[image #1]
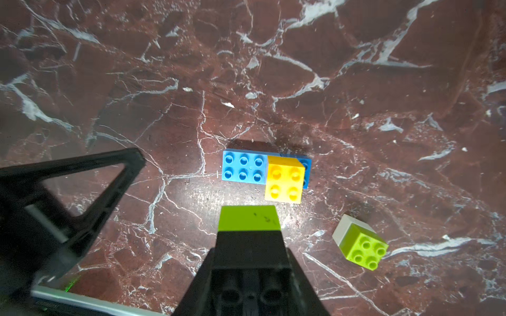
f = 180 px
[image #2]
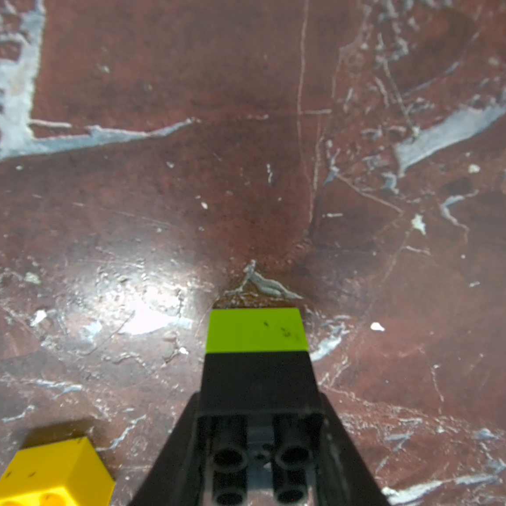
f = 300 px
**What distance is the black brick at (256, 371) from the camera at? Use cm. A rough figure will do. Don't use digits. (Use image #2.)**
eight centimetres

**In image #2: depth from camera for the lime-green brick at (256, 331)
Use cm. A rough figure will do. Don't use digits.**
ten centimetres

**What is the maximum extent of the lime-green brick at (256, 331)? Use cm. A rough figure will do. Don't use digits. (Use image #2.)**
three centimetres

